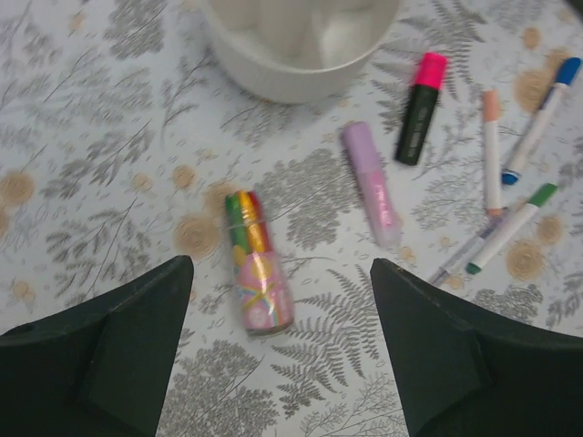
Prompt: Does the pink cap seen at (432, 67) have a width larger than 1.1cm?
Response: Yep

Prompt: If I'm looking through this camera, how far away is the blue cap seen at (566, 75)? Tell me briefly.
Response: That's 35.2cm.

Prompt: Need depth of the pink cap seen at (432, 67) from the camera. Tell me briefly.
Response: Depth: 33.1cm.

